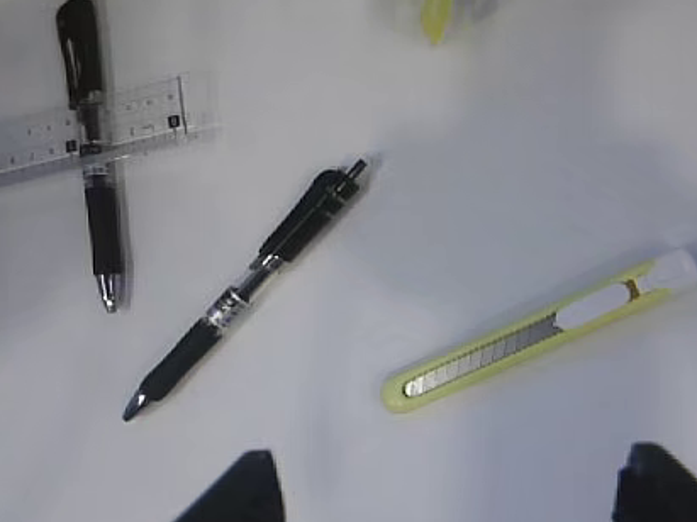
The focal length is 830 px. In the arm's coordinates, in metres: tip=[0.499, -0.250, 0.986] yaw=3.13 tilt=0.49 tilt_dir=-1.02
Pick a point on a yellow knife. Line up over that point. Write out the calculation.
Yellow knife: pixel (546, 329)
Where the gripper would land: (576, 354)
Gap right in the image ~ -0.010 m
Gap up in the image ~ 0.010 m
Image right, in the arm's axes = (cos(yaw), sin(yaw)) = (cos(3.13), sin(3.13)) = (-1.000, 0.012)
Image up, in the arm's axes = (-sin(yaw), cos(yaw)) = (-0.012, -1.000)
Move = gap right * image right + gap up * image up = -0.010 * (-1.000, 0.012) + 0.010 * (-0.012, -1.000) = (0.010, -0.010) m
New position = tip + move = (0.499, -0.250) + (0.010, -0.010) = (0.509, -0.260) m
Distance to move = sqrt(0.010**2 + (-0.010)**2) = 0.014 m
Already lined up (within 0.02 m)? 0.014 < 0.02, so yes
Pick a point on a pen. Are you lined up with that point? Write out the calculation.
Pen: pixel (245, 287)
Where the gripper would land: (576, 354)
Gap right in the image ~ -0.133 m
Gap up in the image ~ 0.025 m
Image right, in the arm's axes = (cos(yaw), sin(yaw)) = (cos(3.13), sin(3.13)) = (-1.000, 0.012)
Image up, in the arm's axes = (-sin(yaw), cos(yaw)) = (-0.012, -1.000)
Move = gap right * image right + gap up * image up = -0.133 * (-1.000, 0.012) + 0.025 * (-0.012, -1.000) = (0.133, -0.027) m
New position = tip + move = (0.499, -0.250) + (0.133, -0.027) = (0.632, -0.277) m
Distance to move = sqrt(0.133**2 + (-0.027)**2) = 0.136 m
Lined up (within 0.02 m)? 0.136 >= 0.02, so no
